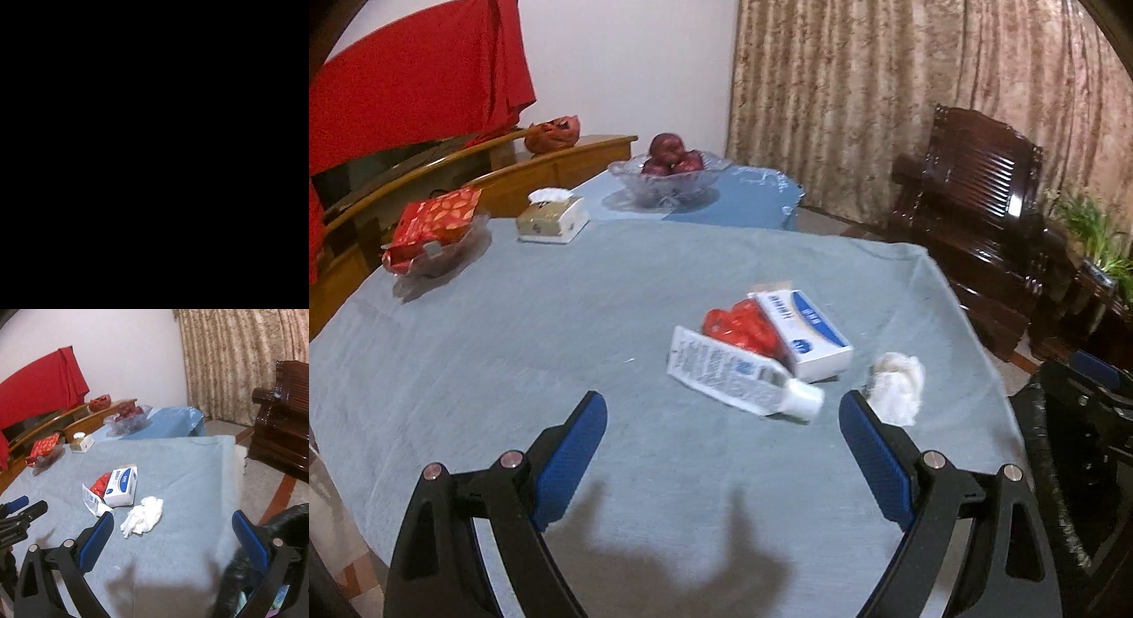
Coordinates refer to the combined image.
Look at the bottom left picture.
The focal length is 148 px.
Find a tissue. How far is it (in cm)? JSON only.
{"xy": [144, 517], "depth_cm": 22.9}
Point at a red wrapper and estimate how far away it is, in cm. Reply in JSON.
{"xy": [100, 485], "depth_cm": 30.5}
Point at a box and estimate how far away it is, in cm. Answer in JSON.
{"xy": [122, 486], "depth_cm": 29.2}
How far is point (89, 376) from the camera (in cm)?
123.8
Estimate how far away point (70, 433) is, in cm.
108.8
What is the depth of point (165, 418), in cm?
80.1
